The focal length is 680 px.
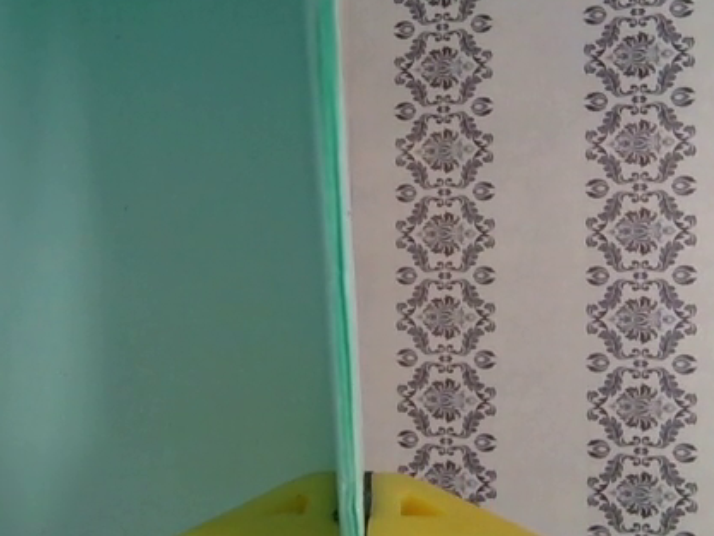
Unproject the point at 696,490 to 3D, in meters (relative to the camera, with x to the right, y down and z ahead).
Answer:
(0.227, 0.149, 0.452)

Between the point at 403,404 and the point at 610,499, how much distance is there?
0.155 meters

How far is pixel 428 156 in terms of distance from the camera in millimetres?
486

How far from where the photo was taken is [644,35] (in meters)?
0.452

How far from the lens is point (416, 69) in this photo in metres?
0.486

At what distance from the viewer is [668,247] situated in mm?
452

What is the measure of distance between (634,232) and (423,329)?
160 mm

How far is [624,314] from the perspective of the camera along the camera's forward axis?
460 mm

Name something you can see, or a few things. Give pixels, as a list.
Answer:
- thin upright panel [331,180]

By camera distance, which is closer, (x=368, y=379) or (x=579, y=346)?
(x=579, y=346)

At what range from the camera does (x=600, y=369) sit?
464 mm

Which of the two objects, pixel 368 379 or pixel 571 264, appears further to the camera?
pixel 368 379

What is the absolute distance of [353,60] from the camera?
0.496 metres

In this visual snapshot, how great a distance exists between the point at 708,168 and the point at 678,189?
0.074 ft

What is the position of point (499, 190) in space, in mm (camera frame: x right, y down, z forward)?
(100, -55, 476)

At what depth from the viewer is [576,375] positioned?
1.534 feet

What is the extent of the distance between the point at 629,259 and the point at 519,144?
108mm

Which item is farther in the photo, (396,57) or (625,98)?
(396,57)
